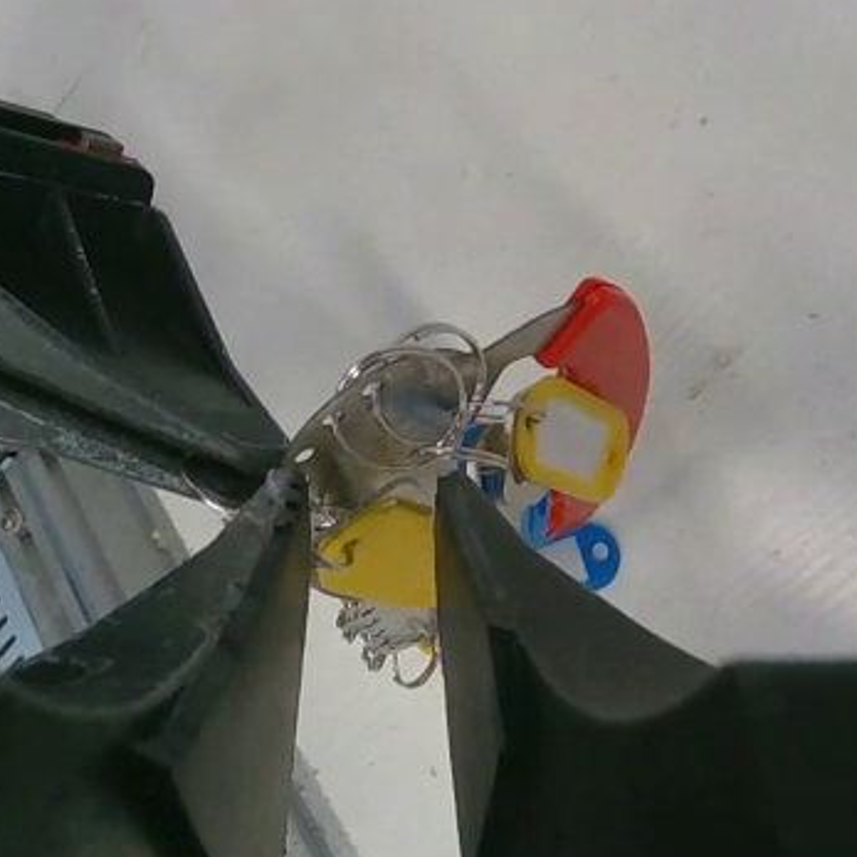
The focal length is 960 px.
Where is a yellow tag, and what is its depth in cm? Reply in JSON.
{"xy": [571, 433], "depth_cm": 20.3}
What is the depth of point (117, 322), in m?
0.188
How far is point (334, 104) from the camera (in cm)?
40.9
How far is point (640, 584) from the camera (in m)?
0.298
